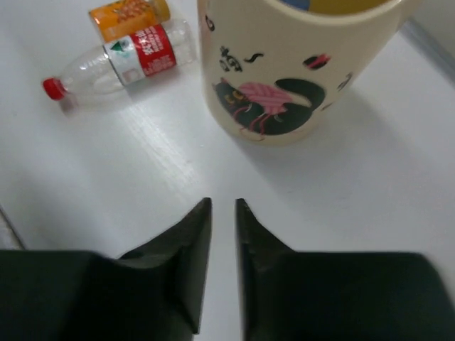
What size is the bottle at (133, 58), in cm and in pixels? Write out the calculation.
Physical span ≈ 22.8 cm
Endpoints: (46, 92), (190, 36)
Apparent span = √((190 − 46)² + (92 − 36)²) = 155 px
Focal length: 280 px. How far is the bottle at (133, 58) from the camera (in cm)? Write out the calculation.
Depth = focal length × physical span / apparent span = 280 × 22.8 / 155 = 41.2 cm
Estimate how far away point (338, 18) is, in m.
0.189
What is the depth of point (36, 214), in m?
0.388
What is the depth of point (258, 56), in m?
0.243
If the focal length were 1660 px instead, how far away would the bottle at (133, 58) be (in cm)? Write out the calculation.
Depth = focal length × physical span / apparent span = 1660 × 22.8 / 155 = 244.2 cm
